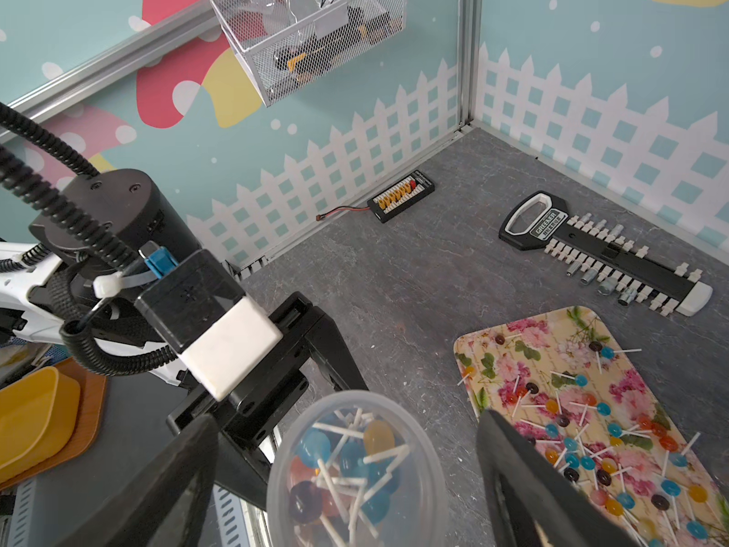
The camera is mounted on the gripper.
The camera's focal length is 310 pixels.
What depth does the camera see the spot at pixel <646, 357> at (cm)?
45
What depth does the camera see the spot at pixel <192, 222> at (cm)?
63
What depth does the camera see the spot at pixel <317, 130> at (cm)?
66
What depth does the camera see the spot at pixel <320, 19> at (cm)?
40
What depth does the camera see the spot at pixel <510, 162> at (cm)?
70
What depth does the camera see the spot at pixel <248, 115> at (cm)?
57
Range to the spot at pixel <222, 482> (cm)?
15
